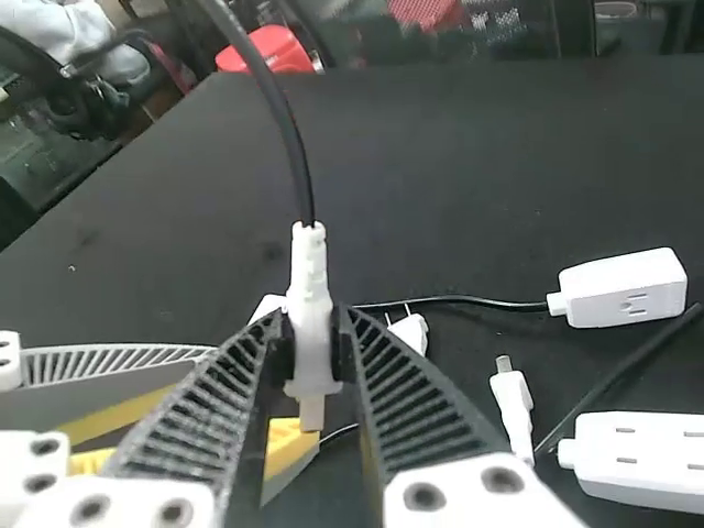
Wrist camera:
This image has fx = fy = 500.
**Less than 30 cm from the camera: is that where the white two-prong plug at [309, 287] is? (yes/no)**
Yes

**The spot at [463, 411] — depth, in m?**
I'd estimate 0.090 m.

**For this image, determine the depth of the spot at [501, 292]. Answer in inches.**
I'd estimate 10.8 in.

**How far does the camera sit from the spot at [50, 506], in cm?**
The depth is 7.0 cm.

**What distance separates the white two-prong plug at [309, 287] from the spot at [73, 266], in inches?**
Estimated: 16.9 in.

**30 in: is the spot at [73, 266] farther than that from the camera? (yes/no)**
No

